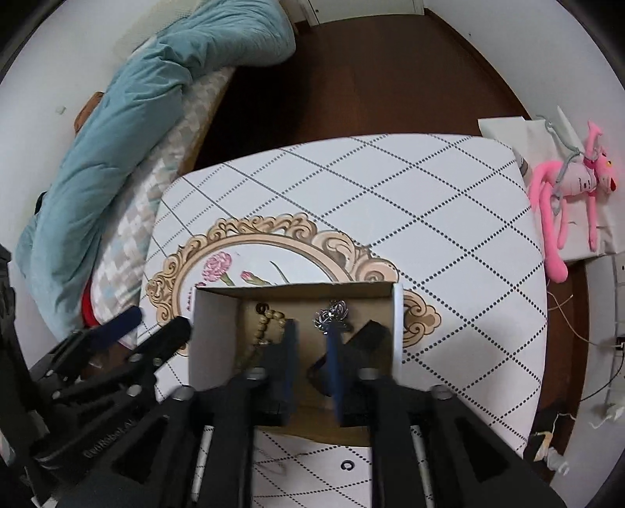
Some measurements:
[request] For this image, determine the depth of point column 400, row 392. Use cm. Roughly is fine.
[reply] 6
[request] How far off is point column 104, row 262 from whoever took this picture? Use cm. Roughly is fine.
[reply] 34
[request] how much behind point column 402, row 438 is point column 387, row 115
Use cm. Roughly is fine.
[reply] 72
